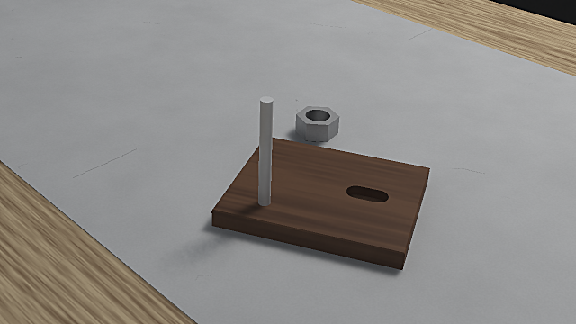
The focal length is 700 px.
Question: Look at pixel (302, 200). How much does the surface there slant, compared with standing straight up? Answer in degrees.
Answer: 90

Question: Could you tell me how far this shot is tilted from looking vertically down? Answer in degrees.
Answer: 58

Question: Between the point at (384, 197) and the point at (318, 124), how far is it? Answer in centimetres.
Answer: 6.3

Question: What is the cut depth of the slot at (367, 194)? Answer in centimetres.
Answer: 0.5

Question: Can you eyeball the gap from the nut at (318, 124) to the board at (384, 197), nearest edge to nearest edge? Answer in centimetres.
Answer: 1.5

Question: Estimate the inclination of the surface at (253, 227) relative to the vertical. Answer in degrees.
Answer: 0

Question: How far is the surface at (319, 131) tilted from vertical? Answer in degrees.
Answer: 0

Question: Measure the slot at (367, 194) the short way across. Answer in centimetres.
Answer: 1.0

